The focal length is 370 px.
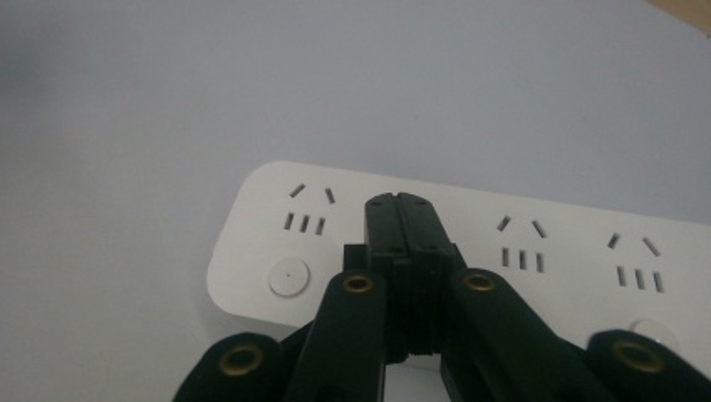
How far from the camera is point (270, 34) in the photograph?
25.5 cm

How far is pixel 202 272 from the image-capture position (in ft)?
0.548

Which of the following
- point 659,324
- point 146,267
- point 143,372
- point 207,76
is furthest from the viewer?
point 207,76

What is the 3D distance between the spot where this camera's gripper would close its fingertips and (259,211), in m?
0.059

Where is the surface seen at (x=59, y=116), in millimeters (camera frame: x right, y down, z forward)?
(-177, -50, 216)

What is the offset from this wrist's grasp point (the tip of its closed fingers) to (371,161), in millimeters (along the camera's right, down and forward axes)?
(0, -28, 86)

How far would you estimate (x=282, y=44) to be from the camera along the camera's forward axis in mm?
250

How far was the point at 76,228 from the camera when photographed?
0.178 m

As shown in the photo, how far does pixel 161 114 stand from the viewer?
217 mm

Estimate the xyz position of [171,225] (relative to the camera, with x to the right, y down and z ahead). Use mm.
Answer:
(-90, 12, 179)

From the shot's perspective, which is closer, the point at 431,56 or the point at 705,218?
the point at 705,218

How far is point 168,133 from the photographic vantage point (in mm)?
210

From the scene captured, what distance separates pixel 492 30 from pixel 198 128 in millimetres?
207

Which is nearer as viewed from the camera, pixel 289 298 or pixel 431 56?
pixel 289 298

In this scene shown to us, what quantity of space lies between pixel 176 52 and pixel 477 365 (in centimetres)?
26.6

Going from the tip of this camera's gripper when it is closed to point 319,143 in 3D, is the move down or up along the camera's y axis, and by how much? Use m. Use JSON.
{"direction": "up", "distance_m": 0.039}

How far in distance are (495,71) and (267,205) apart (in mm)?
175

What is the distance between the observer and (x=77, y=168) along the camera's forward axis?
0.197 meters

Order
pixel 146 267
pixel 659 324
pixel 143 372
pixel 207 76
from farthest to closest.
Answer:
1. pixel 207 76
2. pixel 146 267
3. pixel 143 372
4. pixel 659 324

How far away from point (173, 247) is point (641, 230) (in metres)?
0.202

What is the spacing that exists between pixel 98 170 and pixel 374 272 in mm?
191

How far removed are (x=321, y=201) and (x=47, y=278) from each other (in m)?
0.133

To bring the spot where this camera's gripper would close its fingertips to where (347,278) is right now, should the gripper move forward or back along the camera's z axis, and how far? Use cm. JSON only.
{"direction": "back", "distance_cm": 4.2}

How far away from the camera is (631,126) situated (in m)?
0.209

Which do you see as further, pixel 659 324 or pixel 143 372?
pixel 143 372

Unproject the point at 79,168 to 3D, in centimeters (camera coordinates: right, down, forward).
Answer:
(-15.0, -1.8, 19.7)

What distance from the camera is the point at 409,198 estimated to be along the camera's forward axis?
0.335 ft
